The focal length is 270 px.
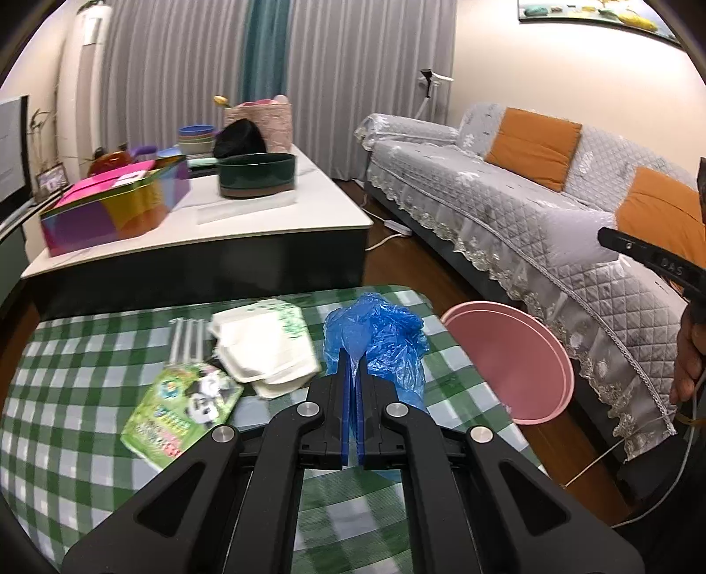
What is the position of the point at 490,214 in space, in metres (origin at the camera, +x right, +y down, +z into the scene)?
(0.426, -0.226, 0.744)

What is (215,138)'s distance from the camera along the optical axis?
0.640m

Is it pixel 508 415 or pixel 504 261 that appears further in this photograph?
pixel 504 261

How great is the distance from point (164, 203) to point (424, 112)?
2215mm

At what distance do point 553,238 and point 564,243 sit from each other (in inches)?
1.38

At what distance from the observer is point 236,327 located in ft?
0.810

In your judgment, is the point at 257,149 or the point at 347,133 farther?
the point at 347,133

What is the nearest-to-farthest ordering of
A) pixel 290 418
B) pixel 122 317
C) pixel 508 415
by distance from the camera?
pixel 290 418, pixel 508 415, pixel 122 317

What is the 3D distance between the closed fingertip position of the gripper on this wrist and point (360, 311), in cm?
2.7

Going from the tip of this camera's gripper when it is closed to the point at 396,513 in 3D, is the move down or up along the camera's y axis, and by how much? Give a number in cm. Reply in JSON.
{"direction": "down", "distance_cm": 14.2}

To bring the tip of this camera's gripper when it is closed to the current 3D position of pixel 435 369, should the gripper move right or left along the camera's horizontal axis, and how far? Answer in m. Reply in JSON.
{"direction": "right", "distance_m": 0.091}

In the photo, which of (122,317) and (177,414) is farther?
(122,317)

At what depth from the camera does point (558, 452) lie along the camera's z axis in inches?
16.31

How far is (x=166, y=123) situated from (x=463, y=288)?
87.09 inches

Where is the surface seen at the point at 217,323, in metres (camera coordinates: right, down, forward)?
(-0.140, 0.037, 0.254)

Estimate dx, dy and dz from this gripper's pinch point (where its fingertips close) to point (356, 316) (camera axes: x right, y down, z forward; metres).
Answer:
(0.002, -0.020, 0.010)

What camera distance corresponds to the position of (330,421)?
0.250 ft

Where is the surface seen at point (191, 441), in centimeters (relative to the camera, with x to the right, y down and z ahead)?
(-13.9, 13.2, 17.6)

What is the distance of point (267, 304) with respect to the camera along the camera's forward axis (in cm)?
29.5

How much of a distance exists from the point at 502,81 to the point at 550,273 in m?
1.631

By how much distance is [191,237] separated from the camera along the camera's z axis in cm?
27.8

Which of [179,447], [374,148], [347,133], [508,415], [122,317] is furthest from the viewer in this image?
[347,133]

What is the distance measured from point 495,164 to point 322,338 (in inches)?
55.93

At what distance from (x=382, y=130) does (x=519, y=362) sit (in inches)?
60.08

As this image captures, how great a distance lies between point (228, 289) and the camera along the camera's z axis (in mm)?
327

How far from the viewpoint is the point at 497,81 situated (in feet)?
4.223

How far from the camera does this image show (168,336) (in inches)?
10.98
